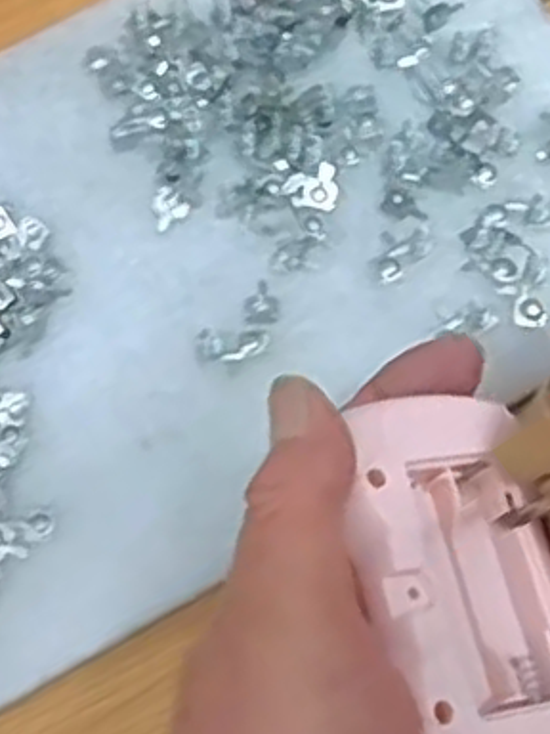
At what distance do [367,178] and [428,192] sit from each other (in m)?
0.02

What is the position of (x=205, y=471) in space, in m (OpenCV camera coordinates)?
(-0.020, 0.029, 0.321)

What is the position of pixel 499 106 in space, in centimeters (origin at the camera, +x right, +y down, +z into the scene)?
(7.1, -8.2, 35.2)

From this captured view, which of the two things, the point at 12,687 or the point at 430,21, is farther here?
the point at 430,21

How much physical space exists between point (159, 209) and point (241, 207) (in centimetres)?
2.6

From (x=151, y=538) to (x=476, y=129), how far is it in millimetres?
159

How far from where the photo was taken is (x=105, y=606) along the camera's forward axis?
0.31m

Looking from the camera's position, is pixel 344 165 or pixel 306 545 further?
pixel 344 165

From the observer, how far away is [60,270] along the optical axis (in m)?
0.34

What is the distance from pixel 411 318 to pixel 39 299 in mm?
111

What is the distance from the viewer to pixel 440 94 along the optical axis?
0.35 meters

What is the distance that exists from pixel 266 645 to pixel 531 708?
0.202 feet

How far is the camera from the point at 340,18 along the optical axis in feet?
1.18

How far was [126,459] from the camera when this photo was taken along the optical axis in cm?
32.1

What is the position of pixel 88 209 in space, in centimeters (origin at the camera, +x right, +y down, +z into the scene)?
(-5.9, -5.0, 34.7)

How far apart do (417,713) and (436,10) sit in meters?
0.23

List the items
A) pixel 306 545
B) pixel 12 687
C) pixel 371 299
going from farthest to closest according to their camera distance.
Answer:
1. pixel 371 299
2. pixel 12 687
3. pixel 306 545

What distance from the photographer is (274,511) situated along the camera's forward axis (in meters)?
0.23

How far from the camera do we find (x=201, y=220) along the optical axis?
343mm

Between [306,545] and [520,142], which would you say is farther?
[520,142]

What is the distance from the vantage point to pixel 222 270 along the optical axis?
337mm

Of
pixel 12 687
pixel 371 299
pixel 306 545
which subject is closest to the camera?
pixel 306 545

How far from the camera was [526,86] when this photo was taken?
354 mm
